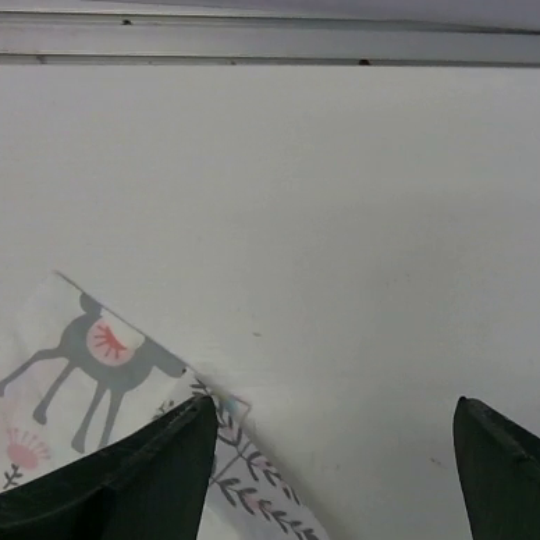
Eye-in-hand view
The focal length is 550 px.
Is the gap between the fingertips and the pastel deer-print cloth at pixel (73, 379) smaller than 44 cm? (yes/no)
Yes.
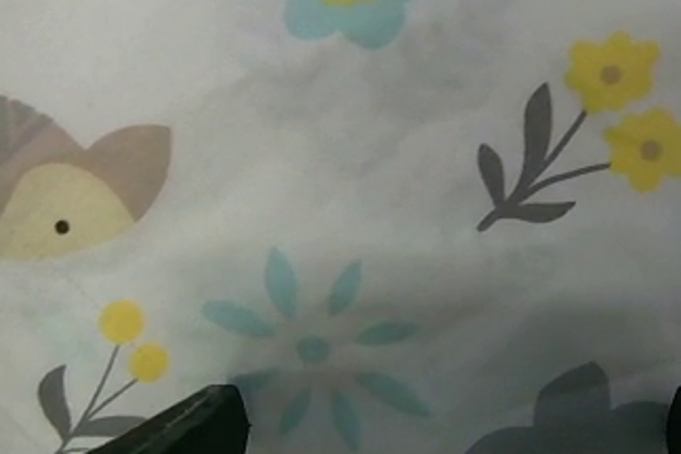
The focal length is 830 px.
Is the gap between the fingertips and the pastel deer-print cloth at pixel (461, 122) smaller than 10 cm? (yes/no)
Yes.
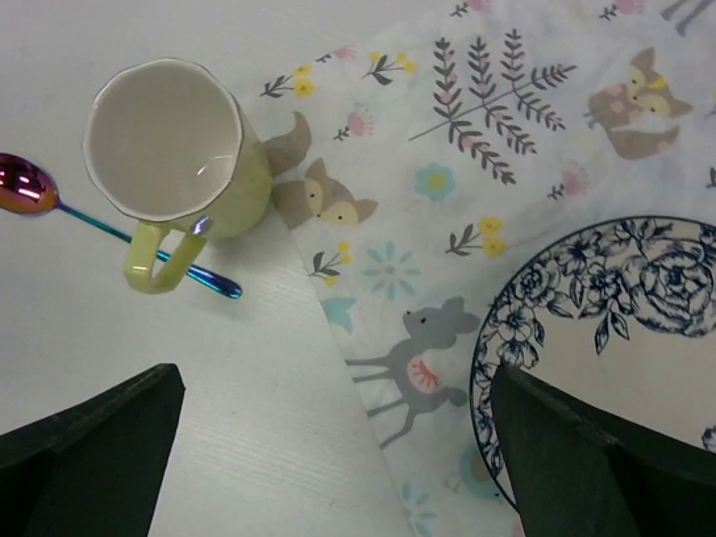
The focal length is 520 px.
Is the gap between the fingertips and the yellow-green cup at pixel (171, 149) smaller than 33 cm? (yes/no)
Yes.
